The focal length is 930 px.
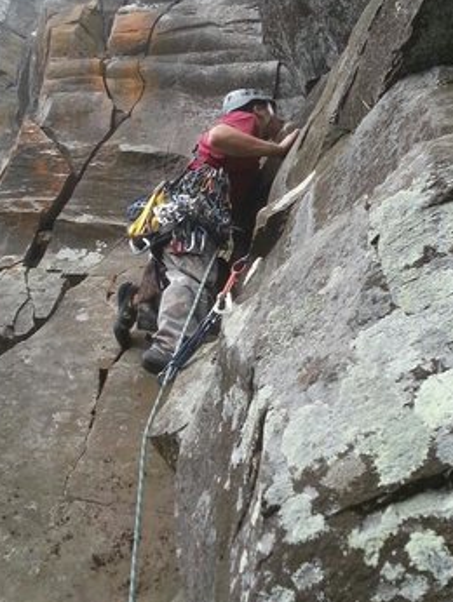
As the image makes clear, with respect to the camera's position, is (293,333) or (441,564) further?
(293,333)

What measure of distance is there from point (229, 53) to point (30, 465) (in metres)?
5.14

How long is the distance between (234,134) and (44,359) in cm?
194

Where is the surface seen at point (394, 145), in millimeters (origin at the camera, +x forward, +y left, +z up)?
(3890, -704, 654)

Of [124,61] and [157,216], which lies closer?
[157,216]

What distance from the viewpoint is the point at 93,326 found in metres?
6.18

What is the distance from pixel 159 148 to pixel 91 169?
63cm

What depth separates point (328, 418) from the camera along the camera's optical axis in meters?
2.93

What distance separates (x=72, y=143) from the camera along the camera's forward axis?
26.7 feet

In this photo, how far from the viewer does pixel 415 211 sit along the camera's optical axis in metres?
3.20

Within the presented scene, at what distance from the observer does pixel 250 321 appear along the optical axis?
3.93 meters

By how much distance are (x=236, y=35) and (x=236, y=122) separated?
2905 millimetres

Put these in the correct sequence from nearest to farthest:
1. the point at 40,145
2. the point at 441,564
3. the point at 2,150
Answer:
the point at 441,564, the point at 40,145, the point at 2,150

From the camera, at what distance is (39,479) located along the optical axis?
16.4ft

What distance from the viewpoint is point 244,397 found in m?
3.61

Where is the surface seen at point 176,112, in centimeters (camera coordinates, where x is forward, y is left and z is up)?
(841, 45, 173)

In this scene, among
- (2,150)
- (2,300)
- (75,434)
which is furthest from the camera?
(2,150)

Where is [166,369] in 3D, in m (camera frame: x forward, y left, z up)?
(5.38, 0.35, -0.40)

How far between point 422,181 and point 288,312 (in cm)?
71

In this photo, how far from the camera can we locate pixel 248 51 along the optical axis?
8792 millimetres

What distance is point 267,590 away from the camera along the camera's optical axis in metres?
2.72

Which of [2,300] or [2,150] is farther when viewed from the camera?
[2,150]

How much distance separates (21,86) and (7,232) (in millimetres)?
3568
